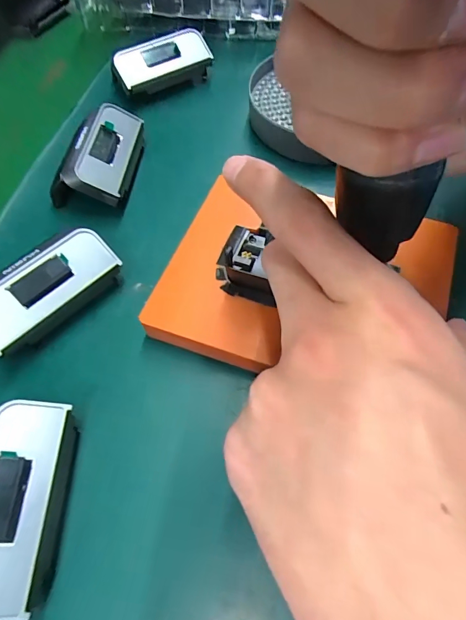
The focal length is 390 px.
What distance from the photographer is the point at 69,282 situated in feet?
0.661

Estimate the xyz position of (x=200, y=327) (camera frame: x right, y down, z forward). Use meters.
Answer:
(-0.016, 0.008, 0.186)

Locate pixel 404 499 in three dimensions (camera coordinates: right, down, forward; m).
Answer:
(0.038, 0.043, 0.087)

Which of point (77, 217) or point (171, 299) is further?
point (77, 217)

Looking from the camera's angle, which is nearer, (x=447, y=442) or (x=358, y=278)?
(x=447, y=442)

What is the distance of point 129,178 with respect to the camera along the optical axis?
0.255 metres

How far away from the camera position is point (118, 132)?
0.849 ft

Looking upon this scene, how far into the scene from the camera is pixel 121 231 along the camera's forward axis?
0.811ft

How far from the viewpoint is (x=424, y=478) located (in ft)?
0.288

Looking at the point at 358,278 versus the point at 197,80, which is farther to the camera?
the point at 197,80

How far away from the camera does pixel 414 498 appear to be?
0.086m

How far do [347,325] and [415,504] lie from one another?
0.047 metres

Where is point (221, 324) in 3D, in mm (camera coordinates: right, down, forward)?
(-6, 7, 186)

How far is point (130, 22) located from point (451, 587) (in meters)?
0.462

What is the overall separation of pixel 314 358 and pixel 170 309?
0.326ft

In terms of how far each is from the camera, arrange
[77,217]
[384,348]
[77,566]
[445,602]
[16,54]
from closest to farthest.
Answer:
[445,602] < [384,348] < [77,566] < [77,217] < [16,54]

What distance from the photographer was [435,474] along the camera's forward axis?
8.8cm

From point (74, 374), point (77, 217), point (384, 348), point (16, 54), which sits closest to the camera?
point (384, 348)

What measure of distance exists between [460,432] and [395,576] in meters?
0.035

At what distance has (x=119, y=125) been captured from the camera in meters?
0.261

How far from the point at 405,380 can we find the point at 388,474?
23 mm

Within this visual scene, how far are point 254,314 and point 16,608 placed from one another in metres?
0.143

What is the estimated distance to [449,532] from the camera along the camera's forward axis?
81 mm
